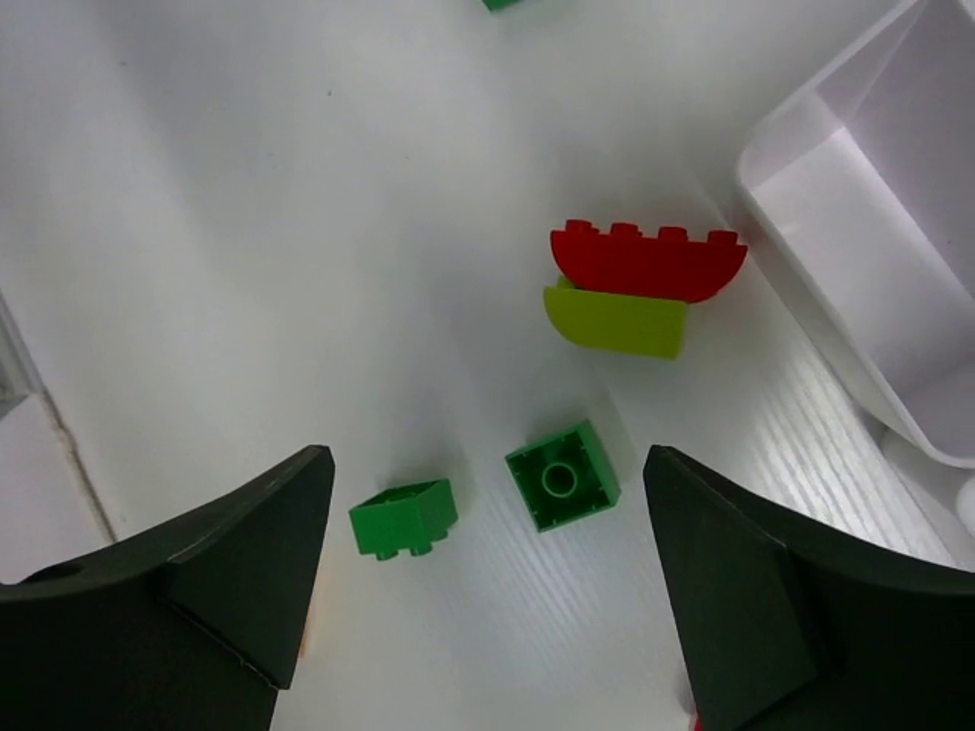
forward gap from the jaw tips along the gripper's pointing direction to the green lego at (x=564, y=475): 4 centimeters
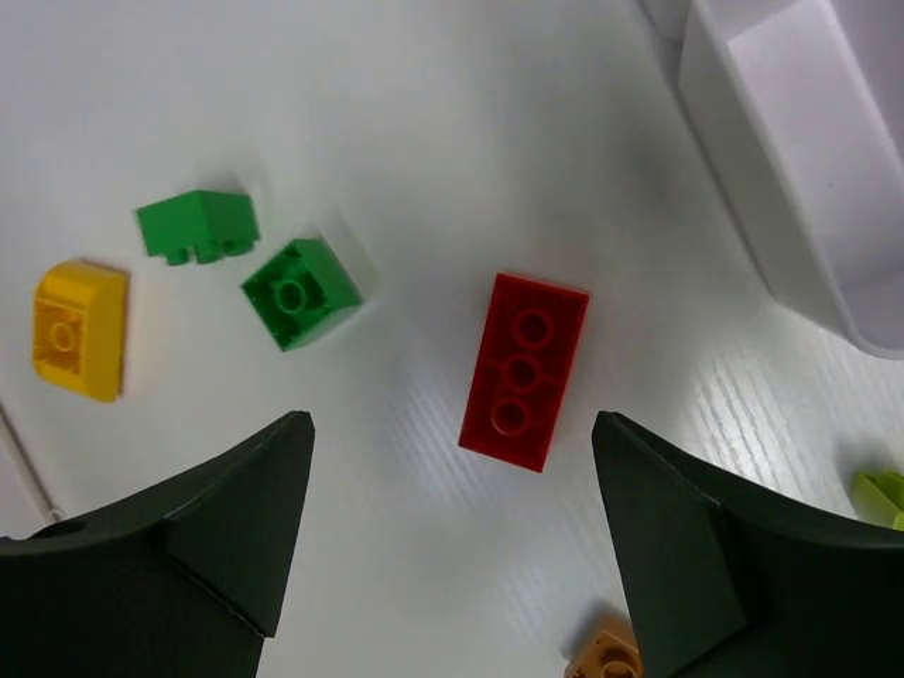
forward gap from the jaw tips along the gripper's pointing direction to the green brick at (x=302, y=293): 7 centimeters
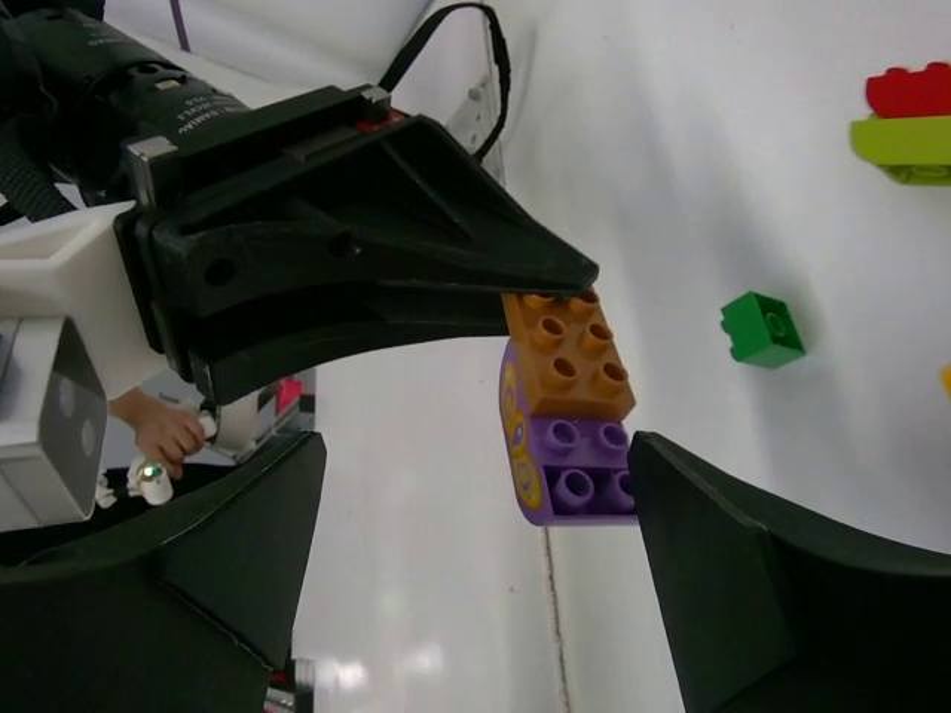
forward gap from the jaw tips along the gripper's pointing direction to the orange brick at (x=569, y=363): 3 centimeters
